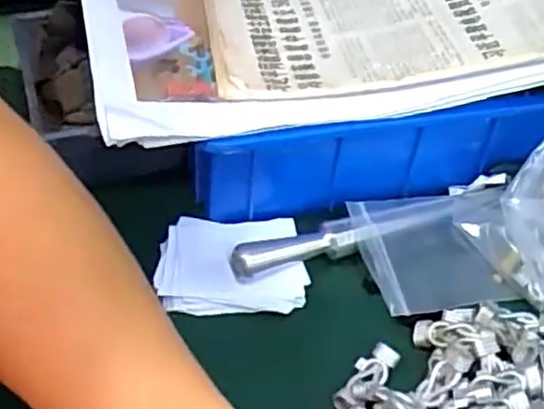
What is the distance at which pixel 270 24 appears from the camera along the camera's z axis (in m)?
0.469

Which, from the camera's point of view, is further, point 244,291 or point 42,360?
point 244,291

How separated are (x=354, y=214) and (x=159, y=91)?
0.141 meters

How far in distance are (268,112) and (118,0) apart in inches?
5.84

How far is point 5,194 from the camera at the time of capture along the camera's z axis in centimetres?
29.9

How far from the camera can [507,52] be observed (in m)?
0.421

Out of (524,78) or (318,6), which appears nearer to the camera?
(524,78)

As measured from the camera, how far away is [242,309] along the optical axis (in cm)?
41.3

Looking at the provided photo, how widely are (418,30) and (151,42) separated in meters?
0.175

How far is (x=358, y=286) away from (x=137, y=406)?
0.189m

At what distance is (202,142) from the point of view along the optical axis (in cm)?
38.9

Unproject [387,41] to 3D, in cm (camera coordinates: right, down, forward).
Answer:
(7.6, -10.8, 45.0)

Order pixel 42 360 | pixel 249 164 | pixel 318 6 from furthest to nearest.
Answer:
1. pixel 318 6
2. pixel 249 164
3. pixel 42 360

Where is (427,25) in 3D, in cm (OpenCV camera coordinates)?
(10.5, -12.1, 45.5)

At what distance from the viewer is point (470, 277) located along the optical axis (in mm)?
443

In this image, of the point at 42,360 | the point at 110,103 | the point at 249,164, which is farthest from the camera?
the point at 249,164

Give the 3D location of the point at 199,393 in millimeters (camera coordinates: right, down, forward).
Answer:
(-27, 72, 281)

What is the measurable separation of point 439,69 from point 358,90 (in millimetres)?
53

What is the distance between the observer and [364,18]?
18.35 inches

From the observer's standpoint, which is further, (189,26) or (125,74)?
(189,26)

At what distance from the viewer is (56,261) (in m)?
0.296

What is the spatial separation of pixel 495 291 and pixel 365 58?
16.9 centimetres

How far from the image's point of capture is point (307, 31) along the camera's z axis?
0.460m
